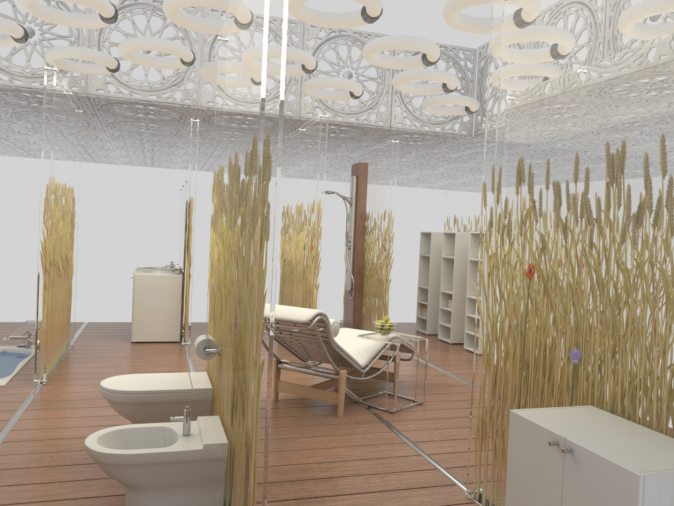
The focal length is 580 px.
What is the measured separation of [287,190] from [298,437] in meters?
4.13

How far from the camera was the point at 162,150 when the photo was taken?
10.8m

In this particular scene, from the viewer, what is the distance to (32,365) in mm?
5466

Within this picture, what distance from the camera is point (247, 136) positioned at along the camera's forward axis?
2.44 meters

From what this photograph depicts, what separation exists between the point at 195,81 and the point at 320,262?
2.78m

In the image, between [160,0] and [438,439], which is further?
[160,0]

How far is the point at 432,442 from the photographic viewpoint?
3.86 metres

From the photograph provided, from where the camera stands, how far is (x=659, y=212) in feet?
6.40

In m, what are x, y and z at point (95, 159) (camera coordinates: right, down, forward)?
(-5.20, -2.02, 12.59)

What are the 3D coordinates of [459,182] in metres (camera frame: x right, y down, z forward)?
(1.74, -1.00, 8.28)

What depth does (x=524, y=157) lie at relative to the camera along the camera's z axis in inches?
105

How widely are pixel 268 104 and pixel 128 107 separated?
17.8ft

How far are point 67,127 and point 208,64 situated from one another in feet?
5.15

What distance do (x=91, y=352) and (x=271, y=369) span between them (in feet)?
15.2

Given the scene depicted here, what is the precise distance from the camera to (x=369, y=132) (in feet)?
26.2

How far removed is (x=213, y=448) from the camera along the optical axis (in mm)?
2582

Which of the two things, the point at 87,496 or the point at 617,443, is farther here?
the point at 87,496

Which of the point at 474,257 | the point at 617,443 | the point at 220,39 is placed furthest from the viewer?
the point at 474,257

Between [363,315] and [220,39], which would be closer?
[220,39]

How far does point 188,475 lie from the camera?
2603 millimetres

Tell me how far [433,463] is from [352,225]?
5058mm

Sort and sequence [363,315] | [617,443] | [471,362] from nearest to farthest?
[617,443], [471,362], [363,315]

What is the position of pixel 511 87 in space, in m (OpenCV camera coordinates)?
(0.83, -0.79, 2.80)
